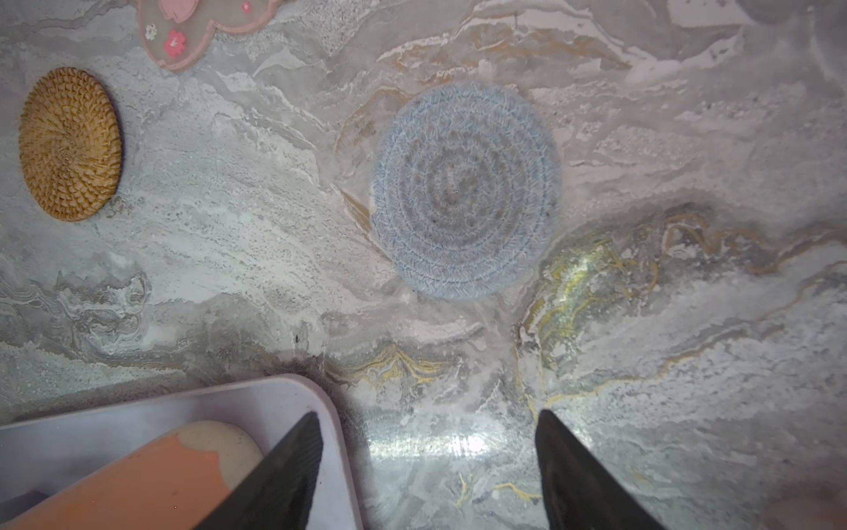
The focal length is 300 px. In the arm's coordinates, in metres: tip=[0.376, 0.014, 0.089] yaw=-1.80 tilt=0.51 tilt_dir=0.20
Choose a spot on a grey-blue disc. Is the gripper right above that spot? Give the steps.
Grey-blue disc: pixel (465, 190)
Going straight down, the gripper lands at: (455, 354)
Gap right in the picture ≈ 0.005 m
Gap up in the picture ≈ 0.086 m
Picture right, in the arm's axes = (cos(yaw), sin(yaw)) = (cos(-1.80), sin(-1.80)) = (-0.227, -0.974)
Picture up, in the arm's axes = (-sin(yaw), cos(yaw)) = (0.974, -0.227)
Move = gap right * picture right + gap up * picture up = 0.005 * (-0.227, -0.974) + 0.086 * (0.974, -0.227) = (0.083, -0.024) m
Goal = tip + move = (0.376, 0.014) + (0.083, -0.024) = (0.459, -0.010) m
Distance to move = sqrt(0.083^2 + (-0.024)^2) = 0.086 m
Lined up (within 0.02 m)? 0.086 >= 0.02, so no
